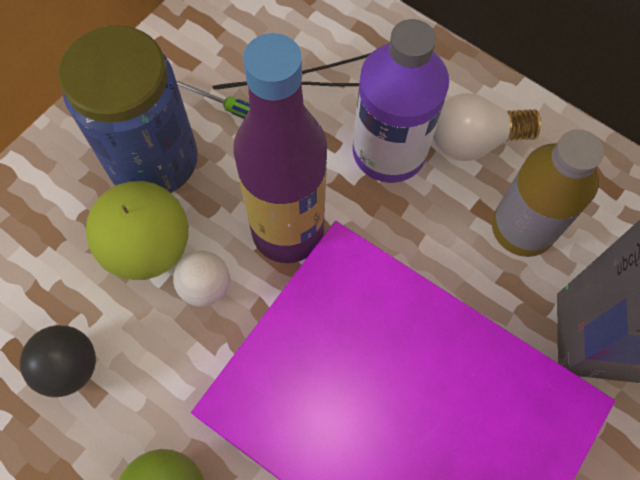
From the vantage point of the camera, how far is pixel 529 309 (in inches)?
21.48

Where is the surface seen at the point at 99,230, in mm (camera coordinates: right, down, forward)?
(-159, -7, 498)

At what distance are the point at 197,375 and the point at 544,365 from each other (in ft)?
0.846

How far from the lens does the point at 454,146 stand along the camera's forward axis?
55.7 centimetres

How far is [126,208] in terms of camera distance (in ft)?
1.612

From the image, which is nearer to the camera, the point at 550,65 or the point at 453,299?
the point at 453,299

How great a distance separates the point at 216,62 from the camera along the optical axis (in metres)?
0.629

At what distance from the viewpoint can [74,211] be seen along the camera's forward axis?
0.573 metres

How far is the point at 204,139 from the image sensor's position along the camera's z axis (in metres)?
0.599

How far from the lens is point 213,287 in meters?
0.513

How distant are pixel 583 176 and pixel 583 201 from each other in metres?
0.027

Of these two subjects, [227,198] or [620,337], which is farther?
[227,198]

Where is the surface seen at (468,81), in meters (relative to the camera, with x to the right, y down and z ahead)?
(0.134, -0.143, 0.624)

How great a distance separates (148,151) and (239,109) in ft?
0.383

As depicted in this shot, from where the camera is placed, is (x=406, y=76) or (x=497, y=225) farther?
(x=497, y=225)

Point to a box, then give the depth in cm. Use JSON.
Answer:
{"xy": [395, 382], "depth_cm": 49.8}

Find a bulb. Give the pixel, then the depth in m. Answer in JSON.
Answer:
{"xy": [481, 126], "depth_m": 0.547}

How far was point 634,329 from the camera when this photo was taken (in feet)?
1.317

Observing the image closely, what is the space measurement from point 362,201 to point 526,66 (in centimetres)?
52.4
